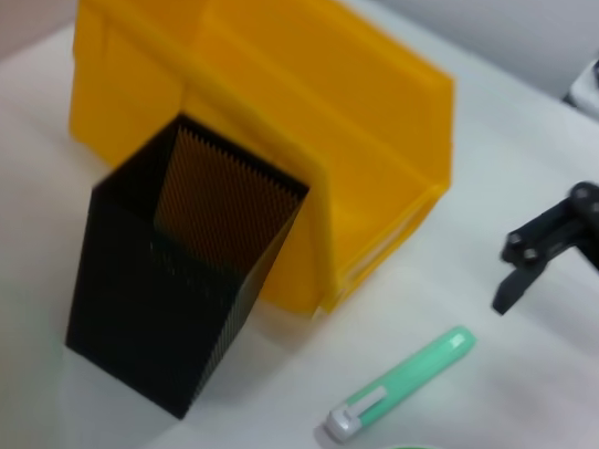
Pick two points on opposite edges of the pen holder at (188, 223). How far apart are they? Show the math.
Physical size ≈ 12.6 cm
Edges: (103, 368), (233, 145)
Apparent size = √((233 − 103)² + (368 − 145)²) = 258 px
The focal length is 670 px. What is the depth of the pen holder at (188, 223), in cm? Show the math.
Depth = focal length × physical size ÷ apparent size = 670 × 12.6 ÷ 258 = 32.7 cm
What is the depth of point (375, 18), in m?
0.698
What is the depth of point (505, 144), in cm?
59.7
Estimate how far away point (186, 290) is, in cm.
27.2
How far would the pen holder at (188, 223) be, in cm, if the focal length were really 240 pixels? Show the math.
Depth = focal length × physical size ÷ apparent size = 240 × 12.6 ÷ 258 = 11.7 cm
